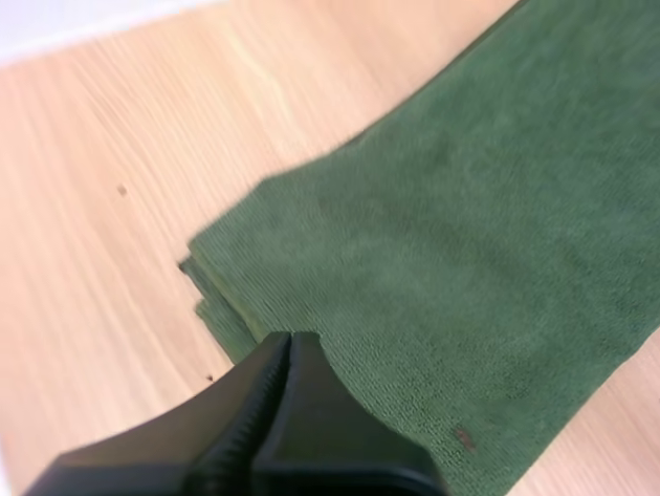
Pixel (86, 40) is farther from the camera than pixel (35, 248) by 3.5 cm.
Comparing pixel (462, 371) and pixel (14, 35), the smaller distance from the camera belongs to pixel (462, 371).
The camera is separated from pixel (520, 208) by 23.1 cm.
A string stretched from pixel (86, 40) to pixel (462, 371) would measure 28.2 cm.
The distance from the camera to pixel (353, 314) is 20.2 cm.
